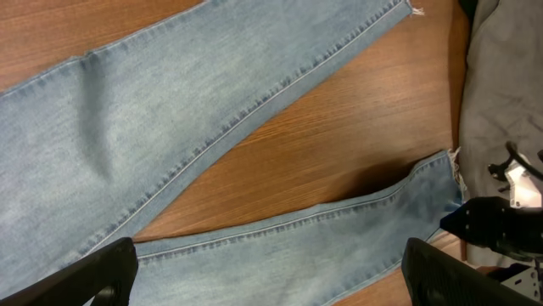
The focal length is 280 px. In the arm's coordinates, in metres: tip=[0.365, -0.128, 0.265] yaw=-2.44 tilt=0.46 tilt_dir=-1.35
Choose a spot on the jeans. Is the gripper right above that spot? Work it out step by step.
Jeans: at (121, 121)
Spot straight below the gripper: (224, 169)
Gap right in the picture ~ -0.124 m
Gap up in the picture ~ 0.061 m
Picture right, in the arm's axes = (cos(yaw), sin(yaw)) = (cos(-2.44), sin(-2.44)) = (-0.764, -0.645)
Picture up, in the arm's axes = (-sin(yaw), cos(yaw)) = (0.645, -0.764)
Move = gap right * picture right + gap up * picture up = -0.124 * (-0.764, -0.645) + 0.061 * (0.645, -0.764) = (0.134, 0.033) m
Target = tip + move = (0.365, -0.128) + (0.134, 0.033) = (0.499, -0.095) m
Distance to move = sqrt(0.134**2 + 0.033**2) = 0.138 m
Lined up (within 0.02 m)? 0.138 >= 0.02, so no
